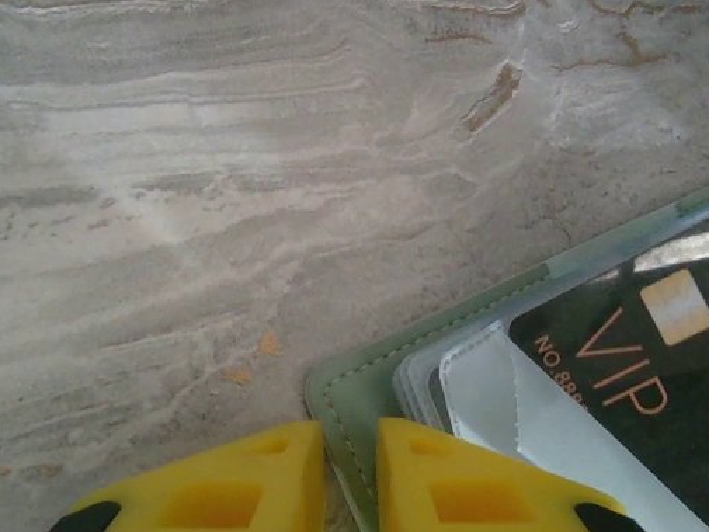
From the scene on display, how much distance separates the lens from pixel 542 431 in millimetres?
94

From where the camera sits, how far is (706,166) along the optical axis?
149mm

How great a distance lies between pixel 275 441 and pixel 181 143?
0.06 metres

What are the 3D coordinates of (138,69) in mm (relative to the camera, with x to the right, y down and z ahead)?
(-40, -36, 99)

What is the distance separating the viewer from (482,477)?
71 millimetres

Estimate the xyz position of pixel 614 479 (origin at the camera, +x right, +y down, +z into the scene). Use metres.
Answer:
(0.045, 0.037, 0.097)

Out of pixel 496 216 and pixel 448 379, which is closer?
pixel 448 379

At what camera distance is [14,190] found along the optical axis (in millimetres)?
88

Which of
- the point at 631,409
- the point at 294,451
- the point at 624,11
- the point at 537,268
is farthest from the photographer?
the point at 624,11

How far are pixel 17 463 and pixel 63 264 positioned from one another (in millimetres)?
30

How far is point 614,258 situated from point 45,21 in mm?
117

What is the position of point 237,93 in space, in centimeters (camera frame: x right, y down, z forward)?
(-2.3, -3.4, 10.5)

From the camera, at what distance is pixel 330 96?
0.369 feet

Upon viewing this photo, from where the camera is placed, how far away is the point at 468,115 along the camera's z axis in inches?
4.89

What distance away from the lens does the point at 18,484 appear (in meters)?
0.08

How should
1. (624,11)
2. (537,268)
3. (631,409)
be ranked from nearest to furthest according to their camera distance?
(631,409)
(537,268)
(624,11)

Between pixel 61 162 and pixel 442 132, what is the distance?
0.250 feet

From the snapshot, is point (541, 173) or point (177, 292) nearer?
point (177, 292)

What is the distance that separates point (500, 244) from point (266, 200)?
0.05 meters

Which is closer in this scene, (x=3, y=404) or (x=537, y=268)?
(x=3, y=404)

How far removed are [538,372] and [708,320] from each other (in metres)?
0.04

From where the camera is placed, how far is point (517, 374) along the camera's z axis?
9.4 cm

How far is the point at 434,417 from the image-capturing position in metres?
0.09
